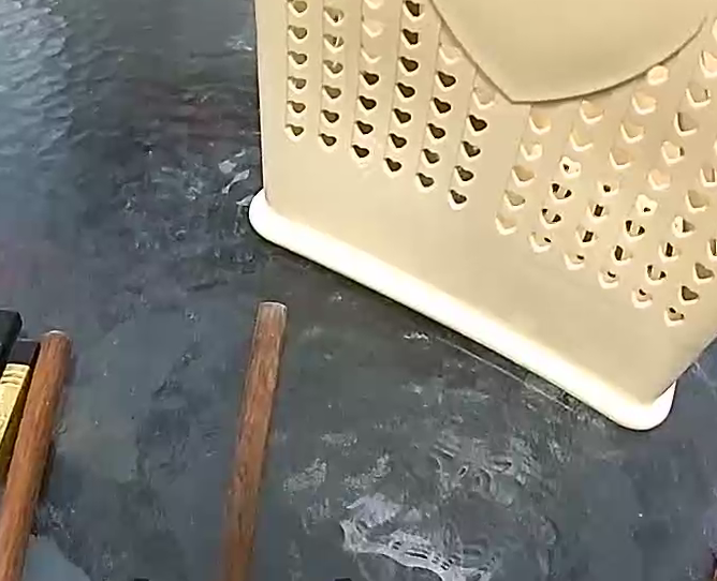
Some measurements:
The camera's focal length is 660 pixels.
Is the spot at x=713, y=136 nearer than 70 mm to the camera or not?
No.

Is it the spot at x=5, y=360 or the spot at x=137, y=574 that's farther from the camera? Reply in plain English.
Probably the spot at x=5, y=360.

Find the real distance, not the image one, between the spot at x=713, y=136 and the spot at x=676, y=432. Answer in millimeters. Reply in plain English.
I get 92 mm.

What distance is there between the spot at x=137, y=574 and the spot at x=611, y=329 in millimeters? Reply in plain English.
124 mm

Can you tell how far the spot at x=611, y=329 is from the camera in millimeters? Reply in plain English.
Somewhere near 156 mm.

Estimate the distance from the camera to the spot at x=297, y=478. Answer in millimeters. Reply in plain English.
That's 143 mm.

